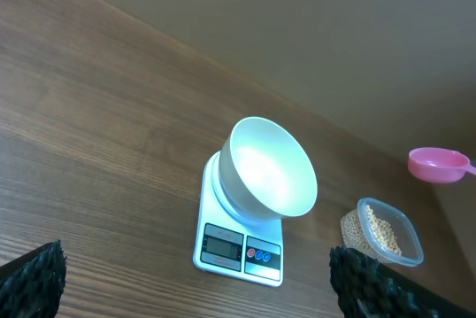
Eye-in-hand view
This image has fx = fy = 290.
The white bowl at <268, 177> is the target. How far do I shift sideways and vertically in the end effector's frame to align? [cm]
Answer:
You'd move 10.9 centimeters to the right and 17.6 centimeters down.
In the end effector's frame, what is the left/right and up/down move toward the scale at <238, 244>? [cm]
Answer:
The sideways and vertical offset from the gripper's axis to the scale at <238, 244> is 4.9 centimeters to the right and 22.7 centimeters down.
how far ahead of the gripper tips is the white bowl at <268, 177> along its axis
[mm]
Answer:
Around 362 millimeters forward.
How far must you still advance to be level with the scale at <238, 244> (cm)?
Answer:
The scale at <238, 244>: 25.4 centimeters.
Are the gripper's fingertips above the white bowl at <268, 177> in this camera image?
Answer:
No.
